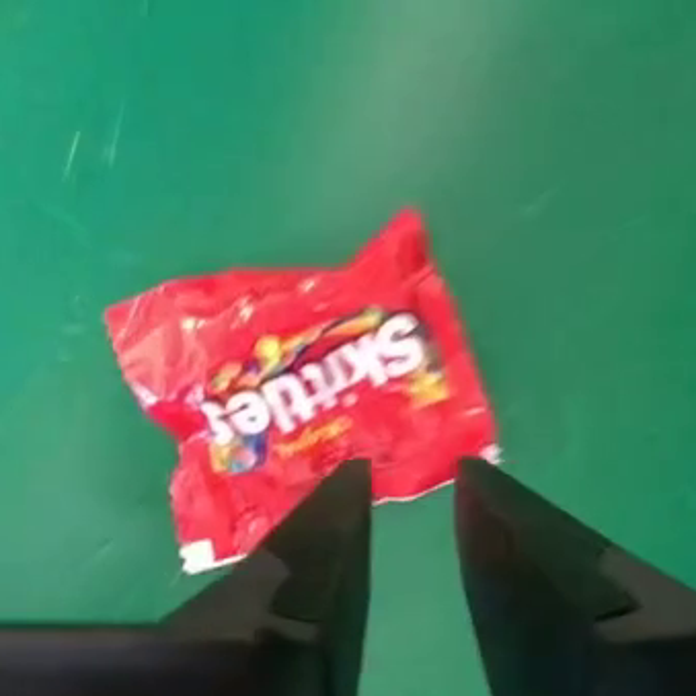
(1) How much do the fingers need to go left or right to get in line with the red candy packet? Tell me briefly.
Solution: Should be 1.0 inches left.
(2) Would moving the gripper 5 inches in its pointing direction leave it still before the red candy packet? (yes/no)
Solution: No
